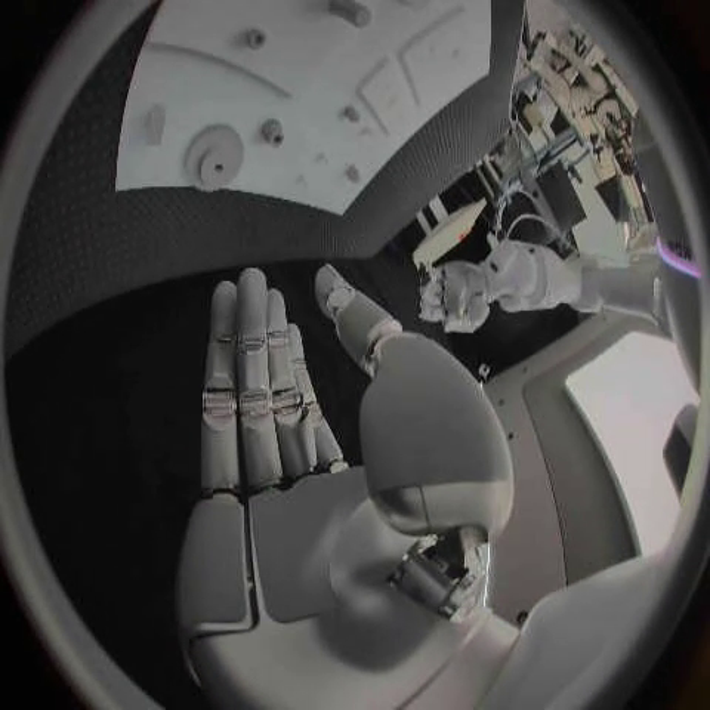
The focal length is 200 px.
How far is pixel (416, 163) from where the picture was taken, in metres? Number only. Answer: 0.361
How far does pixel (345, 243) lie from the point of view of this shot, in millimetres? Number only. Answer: 549
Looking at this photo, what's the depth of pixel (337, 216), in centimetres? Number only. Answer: 39.9
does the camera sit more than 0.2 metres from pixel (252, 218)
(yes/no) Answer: yes
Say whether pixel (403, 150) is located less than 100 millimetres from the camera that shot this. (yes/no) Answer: no
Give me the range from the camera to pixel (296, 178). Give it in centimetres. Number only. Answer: 23.7
